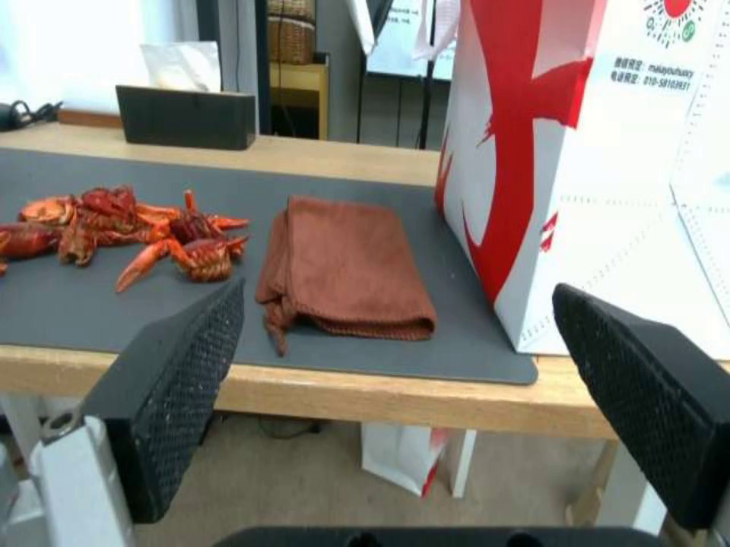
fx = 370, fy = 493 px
The folded brown towel located at (342, 267) sits 34.0 cm from the camera.
Pixel (294, 323) sits 28.9 cm from the camera.
Pixel (628, 96) sits 22.5 cm from the camera.
Pixel (610, 288) sits 26.8 cm from the camera.
Pixel (644, 163) sits 24.0 cm from the camera.
